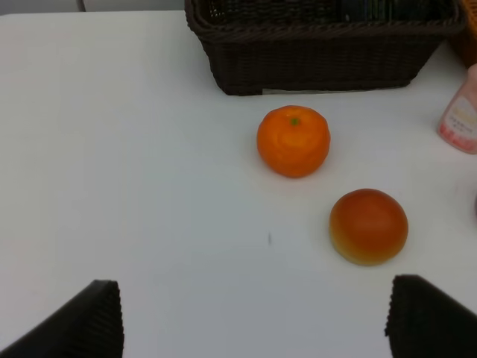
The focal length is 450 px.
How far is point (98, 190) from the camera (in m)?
0.421
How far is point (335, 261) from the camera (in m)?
0.383
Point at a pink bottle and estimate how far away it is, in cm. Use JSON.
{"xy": [462, 115], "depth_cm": 42.9}
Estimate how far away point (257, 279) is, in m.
0.372
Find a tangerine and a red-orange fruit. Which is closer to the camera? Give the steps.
Tangerine: pixel (292, 141), depth ≈ 41.1 cm
Red-orange fruit: pixel (369, 226), depth ≈ 35.5 cm
Compare the depths: 35.5 < 41.1
Closer: red-orange fruit
